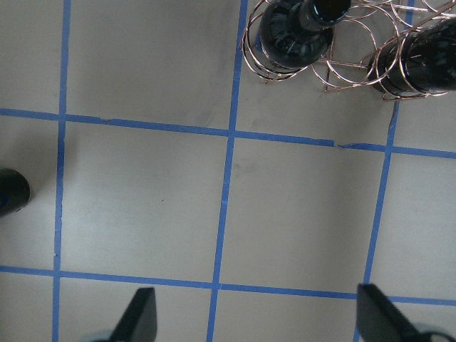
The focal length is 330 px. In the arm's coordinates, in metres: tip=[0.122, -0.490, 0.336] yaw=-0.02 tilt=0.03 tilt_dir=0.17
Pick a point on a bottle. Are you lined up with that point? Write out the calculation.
Bottle: pixel (296, 32)
Where the gripper would land: (232, 190)
Offset right in the image ~ 0.052 m
Offset up in the image ~ 0.164 m
Image right, in the arm's axes = (cos(yaw), sin(yaw)) = (cos(-0.02), sin(-0.02)) = (1.000, -0.020)
Image up, in the arm's axes = (-sin(yaw), cos(yaw)) = (0.020, 1.000)
Move = offset right * image right + offset up * image up = 0.052 * (1.000, -0.020) + 0.164 * (0.020, 1.000) = (0.055, 0.163) m
Goal = tip + move = (0.122, -0.490) + (0.055, 0.163) = (0.177, -0.327) m
Length of the move = sqrt(0.055**2 + 0.163**2) = 0.172 m
Lined up (within 0.02 m)? 0.172 >= 0.02, so no
